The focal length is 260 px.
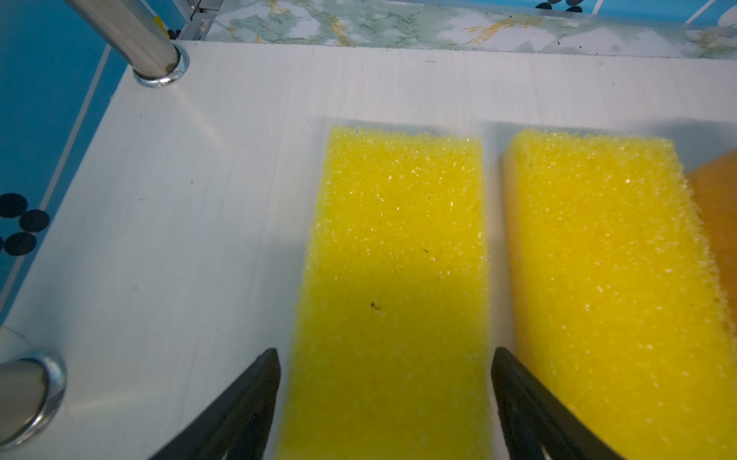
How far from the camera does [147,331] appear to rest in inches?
4.21

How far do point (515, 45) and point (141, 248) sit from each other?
32.3cm

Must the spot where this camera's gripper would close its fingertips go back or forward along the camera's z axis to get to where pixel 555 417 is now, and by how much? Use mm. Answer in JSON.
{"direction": "back", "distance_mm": 30}

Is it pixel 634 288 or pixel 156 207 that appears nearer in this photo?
pixel 634 288

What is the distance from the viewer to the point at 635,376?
0.085m

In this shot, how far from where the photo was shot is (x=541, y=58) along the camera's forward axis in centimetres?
16.0

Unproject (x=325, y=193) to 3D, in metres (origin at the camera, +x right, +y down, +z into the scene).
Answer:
(-0.024, -0.007, 0.104)

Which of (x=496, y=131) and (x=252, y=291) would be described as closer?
(x=252, y=291)

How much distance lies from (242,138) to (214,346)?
0.313ft

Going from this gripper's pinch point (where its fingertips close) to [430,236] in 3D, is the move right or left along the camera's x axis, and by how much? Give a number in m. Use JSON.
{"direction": "right", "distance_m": 0.018}

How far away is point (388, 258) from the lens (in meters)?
0.096

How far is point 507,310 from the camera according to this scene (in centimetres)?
11.1

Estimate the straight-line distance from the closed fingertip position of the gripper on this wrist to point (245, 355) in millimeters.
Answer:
57

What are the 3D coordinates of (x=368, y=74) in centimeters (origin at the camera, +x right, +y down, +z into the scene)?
(-1.0, -7.7, 15.4)

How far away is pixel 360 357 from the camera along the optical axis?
86mm

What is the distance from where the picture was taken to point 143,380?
10.1 cm

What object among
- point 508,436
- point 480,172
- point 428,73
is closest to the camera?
point 508,436

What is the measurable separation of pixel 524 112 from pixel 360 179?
105 mm

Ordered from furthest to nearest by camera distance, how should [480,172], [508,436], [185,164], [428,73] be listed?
[428,73] → [185,164] → [480,172] → [508,436]

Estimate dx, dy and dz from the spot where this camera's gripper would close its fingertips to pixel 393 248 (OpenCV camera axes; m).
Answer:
(0.004, -0.038, 0.003)

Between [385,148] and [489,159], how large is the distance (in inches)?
2.34

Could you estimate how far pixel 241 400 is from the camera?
0.072 meters

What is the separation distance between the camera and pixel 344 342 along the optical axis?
0.285 feet

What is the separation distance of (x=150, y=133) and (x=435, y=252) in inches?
6.34

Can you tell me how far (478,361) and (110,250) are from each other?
0.163 m

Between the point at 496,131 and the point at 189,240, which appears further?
the point at 496,131

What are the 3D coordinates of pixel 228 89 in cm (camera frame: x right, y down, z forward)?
(-9.1, -6.7, 15.0)
